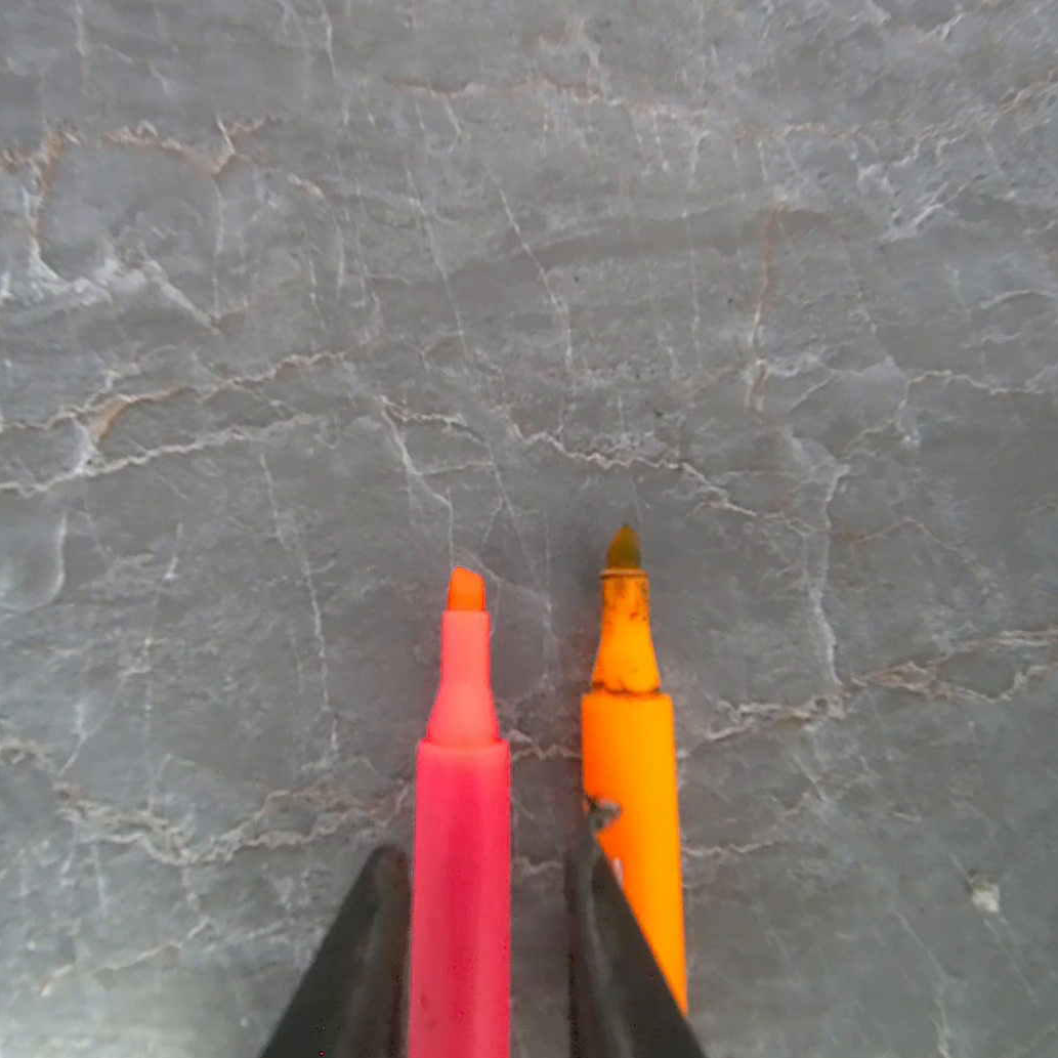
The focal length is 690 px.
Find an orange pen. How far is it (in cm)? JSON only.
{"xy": [624, 710], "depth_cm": 11.1}
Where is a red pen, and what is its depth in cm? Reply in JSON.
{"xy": [460, 911], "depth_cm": 9.9}
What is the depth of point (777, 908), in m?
0.122
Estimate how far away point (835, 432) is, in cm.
13.9
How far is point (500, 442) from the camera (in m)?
0.130
